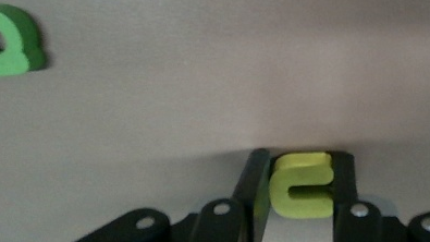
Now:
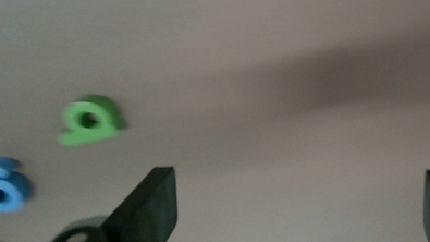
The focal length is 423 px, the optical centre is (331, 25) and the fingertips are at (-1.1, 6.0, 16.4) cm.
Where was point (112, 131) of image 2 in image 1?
[22, 66]
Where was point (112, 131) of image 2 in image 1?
[22, 66]
